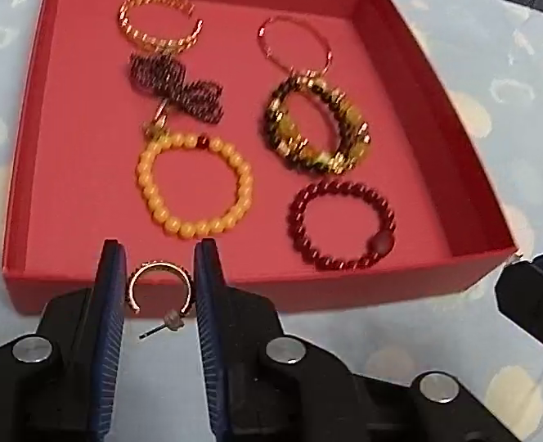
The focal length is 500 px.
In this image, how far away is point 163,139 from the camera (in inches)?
10.42

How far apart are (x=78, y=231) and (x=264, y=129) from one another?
0.417 feet

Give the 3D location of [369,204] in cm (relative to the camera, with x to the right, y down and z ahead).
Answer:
(5.8, -0.8, 29.4)

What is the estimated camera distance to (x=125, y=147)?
259mm

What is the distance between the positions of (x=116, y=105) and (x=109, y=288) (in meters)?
0.20

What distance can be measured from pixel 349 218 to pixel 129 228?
0.12m

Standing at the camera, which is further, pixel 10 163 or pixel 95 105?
pixel 95 105

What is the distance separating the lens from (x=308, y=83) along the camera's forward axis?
316 millimetres

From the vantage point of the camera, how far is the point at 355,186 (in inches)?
11.42

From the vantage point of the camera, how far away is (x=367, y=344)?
249 millimetres

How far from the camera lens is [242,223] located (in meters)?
0.26

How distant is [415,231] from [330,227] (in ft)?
0.19

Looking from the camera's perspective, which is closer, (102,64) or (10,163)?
(10,163)

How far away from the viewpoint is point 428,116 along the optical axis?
1.022 feet

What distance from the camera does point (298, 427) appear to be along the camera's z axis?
0.07m

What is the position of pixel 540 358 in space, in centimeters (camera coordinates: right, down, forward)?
(17.3, 9.2, 27.9)

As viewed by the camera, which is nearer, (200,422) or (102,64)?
(200,422)

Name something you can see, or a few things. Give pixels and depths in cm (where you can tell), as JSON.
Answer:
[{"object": "gold chain bangle", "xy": [159, 19]}, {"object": "red tray", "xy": [428, 74], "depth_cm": 30.8}, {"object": "gold hoop earring", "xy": [155, 287]}]
